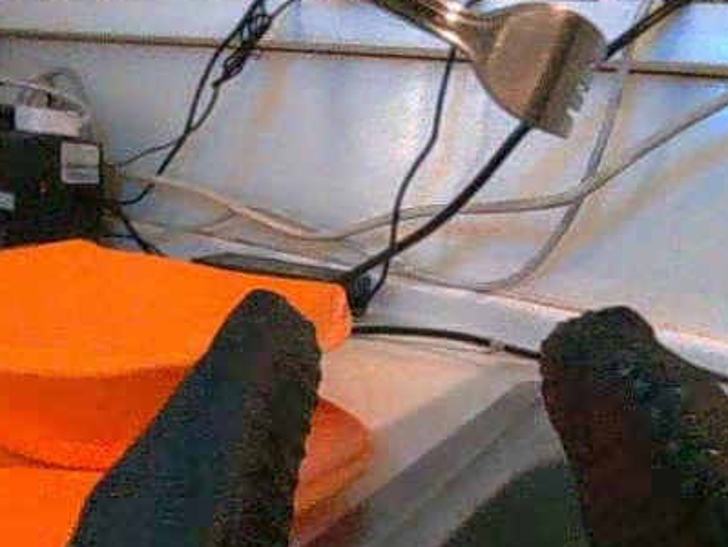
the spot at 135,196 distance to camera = 66.0 cm
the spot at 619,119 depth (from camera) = 46.3 cm
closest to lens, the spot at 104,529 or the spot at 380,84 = The spot at 104,529
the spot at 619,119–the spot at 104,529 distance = 45.8 cm
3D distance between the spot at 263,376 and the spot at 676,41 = 42.9 cm
